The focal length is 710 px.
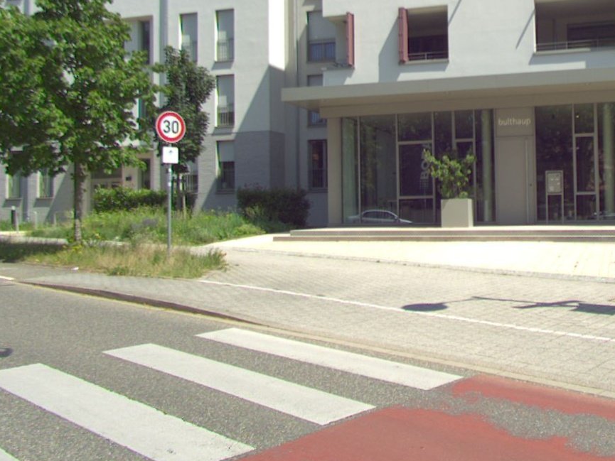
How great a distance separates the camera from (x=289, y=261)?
15450mm

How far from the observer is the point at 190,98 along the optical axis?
86.9ft

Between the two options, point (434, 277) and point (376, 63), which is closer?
point (434, 277)

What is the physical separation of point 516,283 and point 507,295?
124cm

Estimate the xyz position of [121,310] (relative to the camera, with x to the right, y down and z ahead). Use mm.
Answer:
(-2336, 983, 9784)

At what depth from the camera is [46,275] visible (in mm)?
14356

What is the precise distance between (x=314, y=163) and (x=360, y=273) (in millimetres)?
23406

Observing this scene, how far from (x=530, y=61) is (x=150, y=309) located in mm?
14669

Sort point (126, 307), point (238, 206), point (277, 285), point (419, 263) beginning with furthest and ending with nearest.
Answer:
point (238, 206), point (419, 263), point (277, 285), point (126, 307)

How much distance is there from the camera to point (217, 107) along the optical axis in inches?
1277

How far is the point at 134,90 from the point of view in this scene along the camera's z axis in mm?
16827

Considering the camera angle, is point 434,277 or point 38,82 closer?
point 434,277

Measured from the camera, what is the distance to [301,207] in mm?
26913

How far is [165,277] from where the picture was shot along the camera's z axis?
42.7ft

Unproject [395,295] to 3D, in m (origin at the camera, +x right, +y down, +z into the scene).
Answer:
(1.25, 0.89, 9.94)

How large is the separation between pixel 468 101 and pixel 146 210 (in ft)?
35.1

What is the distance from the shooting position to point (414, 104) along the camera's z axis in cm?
2169

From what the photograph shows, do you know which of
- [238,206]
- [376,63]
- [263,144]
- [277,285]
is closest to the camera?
[277,285]

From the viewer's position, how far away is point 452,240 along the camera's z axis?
17876mm

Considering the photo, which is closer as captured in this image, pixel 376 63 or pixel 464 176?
pixel 464 176

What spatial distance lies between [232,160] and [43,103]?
16.4 m

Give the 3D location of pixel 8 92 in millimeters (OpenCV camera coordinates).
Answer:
(-6710, -3112, 17530)

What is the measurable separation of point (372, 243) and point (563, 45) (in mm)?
10079
